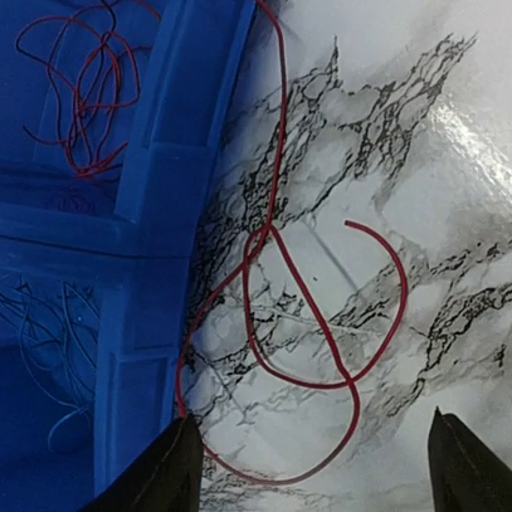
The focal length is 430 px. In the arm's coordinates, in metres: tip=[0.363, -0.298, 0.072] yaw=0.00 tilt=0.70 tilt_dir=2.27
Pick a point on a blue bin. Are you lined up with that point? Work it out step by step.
Blue bin: pixel (136, 219)
Where the gripper would land if lowered straight down: (396, 373)
Error right in the image ≈ -0.074 m
Error up in the image ≈ 0.058 m
Image right, in the arm's axes = (cos(yaw), sin(yaw)) = (cos(0.00), sin(0.00)) = (1.000, 0.000)
Image up, in the arm's axes = (-sin(yaw), cos(yaw)) = (0.000, 1.000)
Move = error right × image right + error up × image up = -0.074 × (1.000, 0.000) + 0.058 × (0.000, 1.000) = (-0.074, 0.058) m
Target = tip + move = (0.363, -0.298) + (-0.074, 0.058) = (0.289, -0.240) m
Length of the move = √((-0.074)² + 0.058²) = 0.094 m
Lined up (within 0.02 m)? 0.094 ≥ 0.02, so no
